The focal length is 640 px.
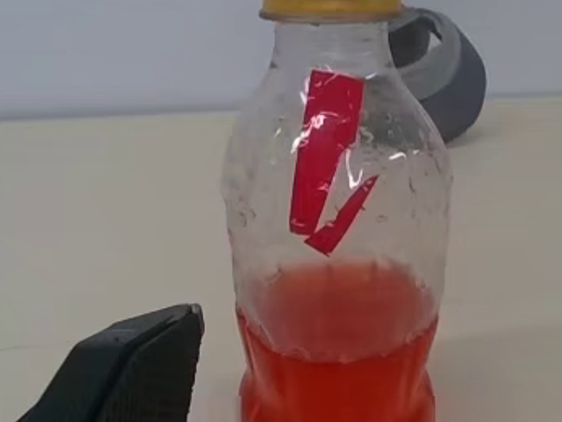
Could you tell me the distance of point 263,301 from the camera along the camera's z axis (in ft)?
0.549

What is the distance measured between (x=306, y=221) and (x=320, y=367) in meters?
0.042

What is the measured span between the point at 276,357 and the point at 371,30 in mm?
87

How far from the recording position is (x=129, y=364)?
0.248 ft

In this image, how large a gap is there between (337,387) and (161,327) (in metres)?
0.091

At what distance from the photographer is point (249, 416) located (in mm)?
197

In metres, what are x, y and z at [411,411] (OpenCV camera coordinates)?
(0.038, 0.059, 0.181)

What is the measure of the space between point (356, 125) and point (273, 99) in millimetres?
22

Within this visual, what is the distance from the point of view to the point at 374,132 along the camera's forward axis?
0.147 meters

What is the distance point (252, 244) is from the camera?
163mm

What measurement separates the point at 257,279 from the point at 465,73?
385mm

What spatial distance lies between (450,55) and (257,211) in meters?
0.380

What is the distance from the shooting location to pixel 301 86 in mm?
149

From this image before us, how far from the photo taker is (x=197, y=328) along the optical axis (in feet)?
0.333

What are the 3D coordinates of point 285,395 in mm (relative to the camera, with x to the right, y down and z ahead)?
(1, 51, 176)

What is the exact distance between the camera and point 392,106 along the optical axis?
0.150 m

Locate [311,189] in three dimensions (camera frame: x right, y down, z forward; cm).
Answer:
(0.7, -0.5, 14.9)

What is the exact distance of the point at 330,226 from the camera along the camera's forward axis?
0.494 feet
